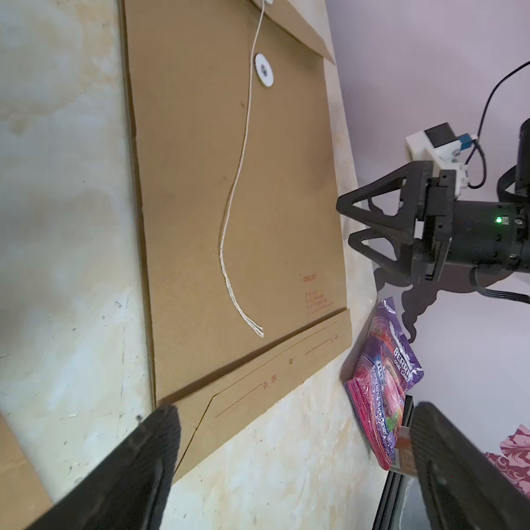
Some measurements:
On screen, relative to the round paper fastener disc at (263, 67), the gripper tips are lower.
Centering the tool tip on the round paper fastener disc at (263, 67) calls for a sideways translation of 2.3 cm left.
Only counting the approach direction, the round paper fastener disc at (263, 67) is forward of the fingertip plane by 21.7 cm.
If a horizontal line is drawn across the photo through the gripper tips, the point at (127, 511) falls below it.
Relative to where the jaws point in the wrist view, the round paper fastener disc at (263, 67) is 10.6 cm up.
